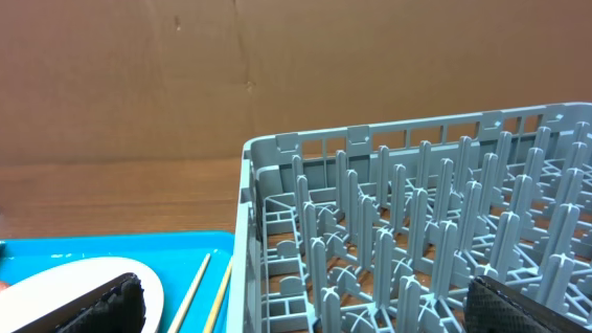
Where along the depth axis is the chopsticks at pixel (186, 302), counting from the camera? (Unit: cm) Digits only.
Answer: 32.5
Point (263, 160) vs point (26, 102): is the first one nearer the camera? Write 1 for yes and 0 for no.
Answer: 1
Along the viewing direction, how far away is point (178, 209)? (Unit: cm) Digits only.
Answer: 49.2
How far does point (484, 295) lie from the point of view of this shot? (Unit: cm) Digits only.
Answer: 8.4
